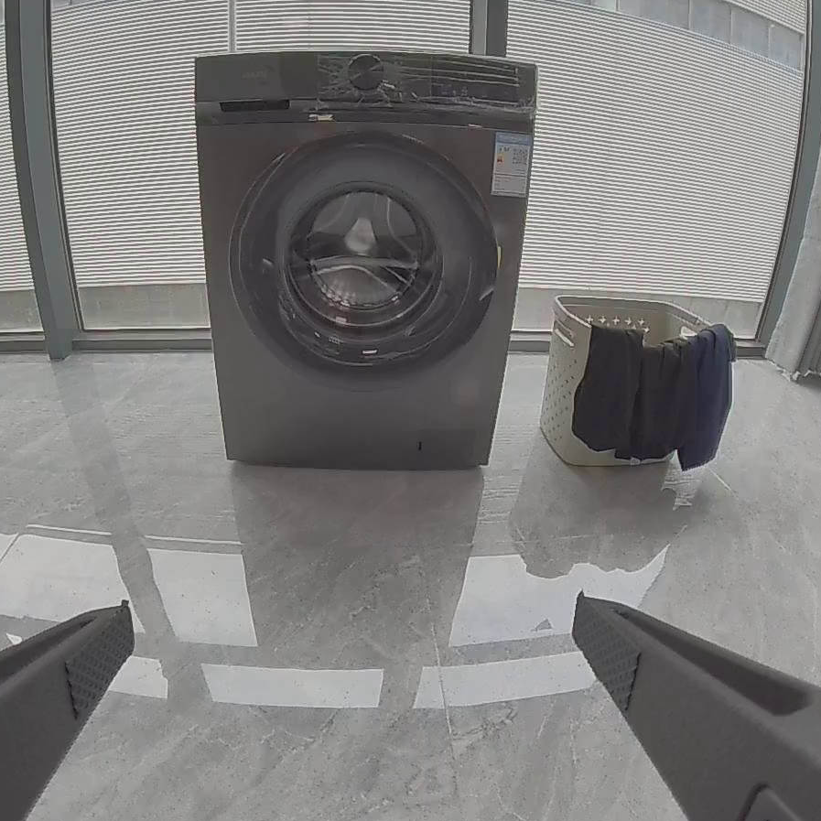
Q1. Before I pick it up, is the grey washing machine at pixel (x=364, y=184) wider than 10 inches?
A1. Yes

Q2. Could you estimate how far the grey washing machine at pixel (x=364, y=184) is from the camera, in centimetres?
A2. Approx. 79.1 centimetres

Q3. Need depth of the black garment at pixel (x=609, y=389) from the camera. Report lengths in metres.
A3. Approx. 0.897 metres

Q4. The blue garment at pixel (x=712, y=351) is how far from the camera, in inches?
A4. Approx. 34.4 inches

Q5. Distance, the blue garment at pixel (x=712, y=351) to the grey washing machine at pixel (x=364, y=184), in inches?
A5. Approx. 32.2 inches

